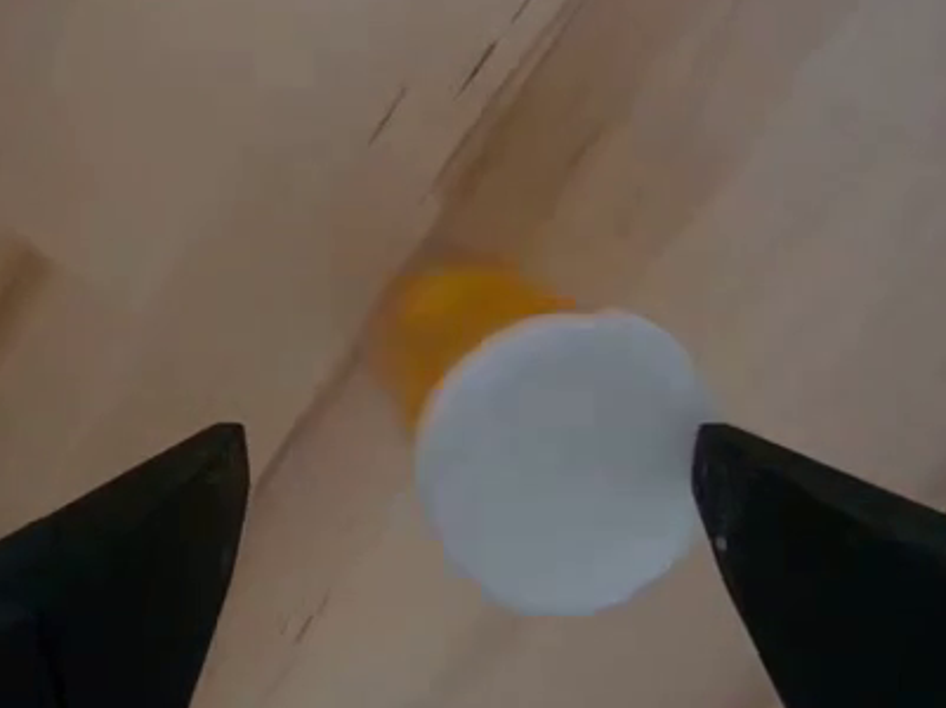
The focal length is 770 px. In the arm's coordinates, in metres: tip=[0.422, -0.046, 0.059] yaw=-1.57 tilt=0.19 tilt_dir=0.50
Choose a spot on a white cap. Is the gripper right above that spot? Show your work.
White cap: pixel (565, 416)
Going straight down, the gripper lands at: (481, 463)
Gap right in the picture ≈ 0.011 m
Gap up in the picture ≈ 0.008 m
Picture right, in the arm's axes = (cos(yaw), sin(yaw)) = (cos(-1.57), sin(-1.57)) = (0.001, -1.000)
Picture up, in the arm's axes = (-sin(yaw), cos(yaw)) = (1.000, 0.001)
Move = gap right × picture right + gap up × picture up = 0.011 × (0.001, -1.000) + 0.008 × (1.000, 0.001) = (0.008, -0.011) m
New position = tip + move = (0.422, -0.046) + (0.008, -0.011) = (0.430, -0.057) m
Length of the move = √(0.008² + (-0.011)²) = 0.014 m
Lined up (within 0.02 m)? 0.014 < 0.02, so yes
